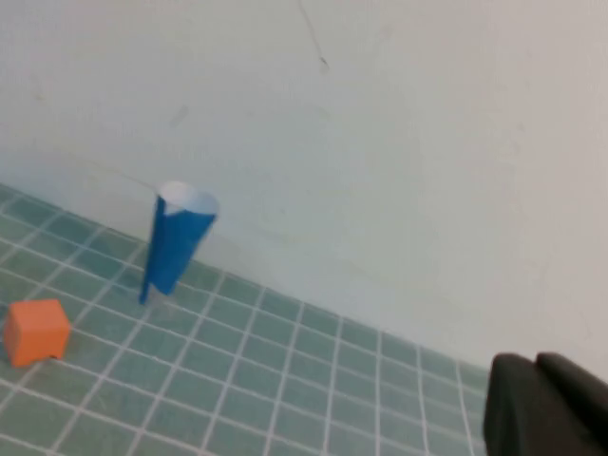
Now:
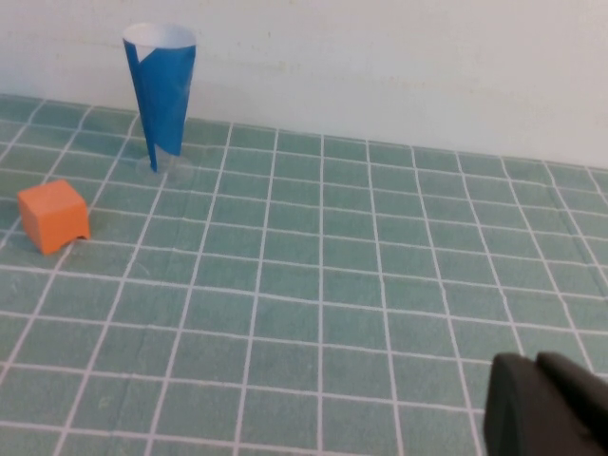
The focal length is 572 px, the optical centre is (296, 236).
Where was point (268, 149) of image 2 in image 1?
[250, 305]
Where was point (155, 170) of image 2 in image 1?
[142, 302]
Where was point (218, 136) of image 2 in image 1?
[208, 281]
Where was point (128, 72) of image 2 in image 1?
[145, 207]
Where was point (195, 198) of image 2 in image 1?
[170, 338]
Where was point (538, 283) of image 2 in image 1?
out of view
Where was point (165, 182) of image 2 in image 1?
[148, 317]
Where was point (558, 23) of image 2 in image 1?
[528, 260]
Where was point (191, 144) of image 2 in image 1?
[182, 284]
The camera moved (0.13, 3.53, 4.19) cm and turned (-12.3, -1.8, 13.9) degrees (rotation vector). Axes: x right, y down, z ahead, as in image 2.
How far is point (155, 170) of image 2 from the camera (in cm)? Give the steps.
In image 1: (142, 302)
Lens distortion: small
With the camera's turn undone = (142, 302) rotated by (12.3, 1.8, -13.9) degrees = (167, 212)
Shift in y = 212 - 170 = 42 px
Pixels from centre = 212 - 236 = -24 px
Depth = (focal length * move down - pixels from centre * move ahead) / shift = (572 * 3.53 - (-24) * 4.19) / 42 = (2019.16 - (-100.56)) / 42 = 2119.72 / 42 = 50.5 cm
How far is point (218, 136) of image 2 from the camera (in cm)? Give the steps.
In image 1: (208, 281)
Lens distortion: small
With the camera's turn undone = (208, 281) rotated by (12.3, 1.8, -13.9) degrees = (224, 177)
Shift in y = 177 - 136 = 41 px
Pixels from centre = 177 - 236 = -59 px
Depth = (focal length * move down - pixels from centre * move ahead) / shift = (572 * 3.53 - (-59) * 4.19) / 41 = (2019.16 - (-247.21)) / 41 = 2266.37 / 41 = 55.3 cm
